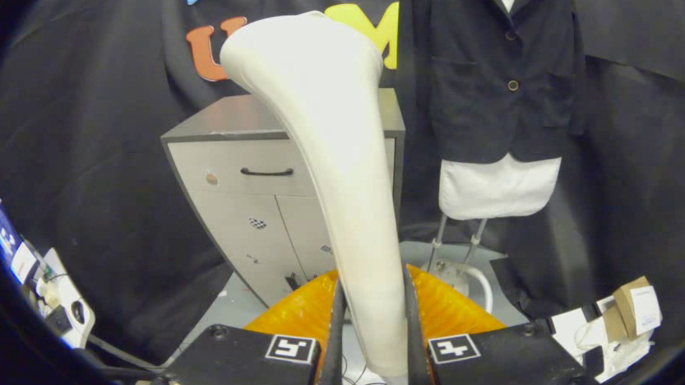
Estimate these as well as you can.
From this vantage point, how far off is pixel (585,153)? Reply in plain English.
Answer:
The range from the camera to pixel (585,153) is 63.3 cm.
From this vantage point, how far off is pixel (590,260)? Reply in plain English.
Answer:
The range from the camera to pixel (590,260) is 66.0 cm.
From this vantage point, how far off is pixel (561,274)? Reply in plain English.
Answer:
The range from the camera to pixel (561,274) is 83.1 cm.
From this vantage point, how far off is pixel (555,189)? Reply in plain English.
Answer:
The range from the camera to pixel (555,189) is 86.6 cm.
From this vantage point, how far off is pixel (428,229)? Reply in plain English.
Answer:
The range from the camera to pixel (428,229) is 124.2 cm.
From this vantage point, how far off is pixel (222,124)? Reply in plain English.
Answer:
The range from the camera to pixel (222,124) is 51.9 cm.
